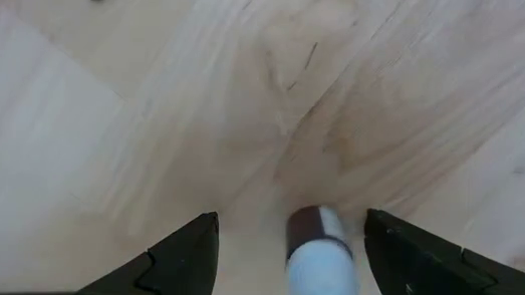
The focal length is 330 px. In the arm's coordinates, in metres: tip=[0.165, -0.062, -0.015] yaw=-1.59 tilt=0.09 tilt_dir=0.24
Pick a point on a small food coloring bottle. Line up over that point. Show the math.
Small food coloring bottle: at (320, 269)
Spot straight below the gripper: (289, 218)
Gap right in the image ≈ 0.006 m
Gap up in the image ≈ 0.000 m
Image right, in the arm's axes = (cos(yaw), sin(yaw)) = (cos(-1.59), sin(-1.59)) = (-0.019, -1.000)
Image up, in the arm's axes = (-sin(yaw), cos(yaw)) = (1.000, -0.019)
Move = gap right × image right + gap up × image up = 0.006 × (-0.019, -1.000) + 0.000 × (1.000, -0.019) = (0.000, -0.006) m
Target = tip + move = (0.165, -0.062) + (0.000, -0.006) = (0.165, -0.068) m
Distance to move = √(0.000² + (-0.006)²) = 0.006 m
Lined up before the move (within 0.02 m)? 0.006 < 0.02, so yes
